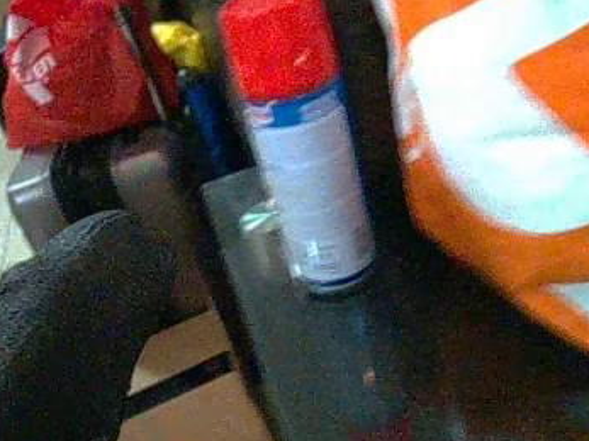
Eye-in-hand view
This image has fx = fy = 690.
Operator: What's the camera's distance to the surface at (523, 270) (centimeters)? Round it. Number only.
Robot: 37
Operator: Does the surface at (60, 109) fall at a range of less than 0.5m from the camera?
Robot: no
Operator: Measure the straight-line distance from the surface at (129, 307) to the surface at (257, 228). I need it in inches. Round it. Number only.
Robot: 19
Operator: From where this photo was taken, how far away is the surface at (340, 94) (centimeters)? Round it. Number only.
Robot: 44
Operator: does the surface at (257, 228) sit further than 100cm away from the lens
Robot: no
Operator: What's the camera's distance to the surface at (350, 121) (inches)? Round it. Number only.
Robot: 18
